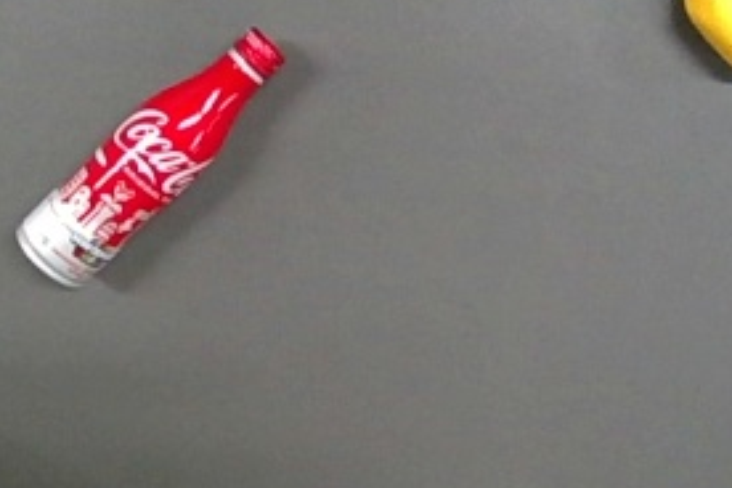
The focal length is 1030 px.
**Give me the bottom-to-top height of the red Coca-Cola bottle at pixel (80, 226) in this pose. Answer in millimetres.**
54 mm

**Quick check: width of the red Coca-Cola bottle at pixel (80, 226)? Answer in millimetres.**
49 mm

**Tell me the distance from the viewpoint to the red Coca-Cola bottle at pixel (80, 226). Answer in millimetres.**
594 mm

